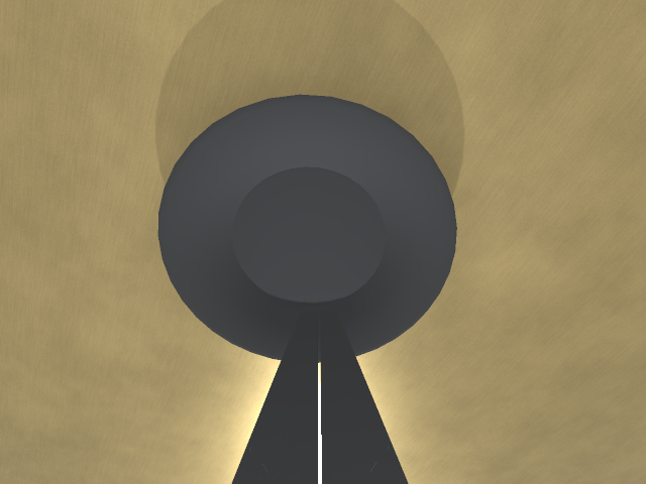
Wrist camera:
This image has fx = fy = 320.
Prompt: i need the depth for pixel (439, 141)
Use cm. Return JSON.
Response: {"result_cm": 16.0}

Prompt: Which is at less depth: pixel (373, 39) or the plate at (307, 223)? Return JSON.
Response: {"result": "pixel (373, 39)"}

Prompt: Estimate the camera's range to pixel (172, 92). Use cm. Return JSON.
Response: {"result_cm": 14.9}

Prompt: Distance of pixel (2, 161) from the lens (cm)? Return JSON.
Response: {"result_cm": 16.3}

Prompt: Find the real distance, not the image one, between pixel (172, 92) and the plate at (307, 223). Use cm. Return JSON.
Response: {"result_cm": 8.9}

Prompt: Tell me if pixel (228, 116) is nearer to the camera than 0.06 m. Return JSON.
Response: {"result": false}

